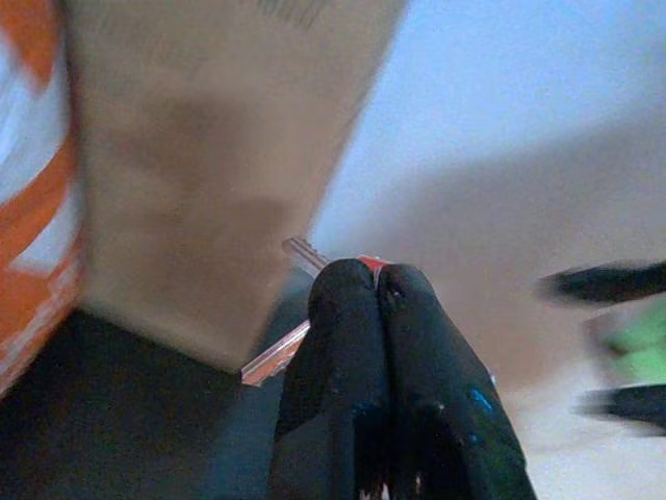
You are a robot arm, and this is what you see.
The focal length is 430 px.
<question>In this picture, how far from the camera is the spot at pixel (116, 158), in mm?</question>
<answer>270 mm</answer>
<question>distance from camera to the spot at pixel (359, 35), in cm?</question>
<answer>21 cm</answer>
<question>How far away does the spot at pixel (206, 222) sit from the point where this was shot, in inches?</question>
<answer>11 in</answer>
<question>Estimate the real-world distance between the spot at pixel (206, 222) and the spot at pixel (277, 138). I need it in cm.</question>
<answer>8 cm</answer>
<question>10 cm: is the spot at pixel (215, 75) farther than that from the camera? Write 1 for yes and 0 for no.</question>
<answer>1</answer>
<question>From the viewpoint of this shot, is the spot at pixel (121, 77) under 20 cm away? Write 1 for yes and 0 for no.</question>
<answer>0</answer>
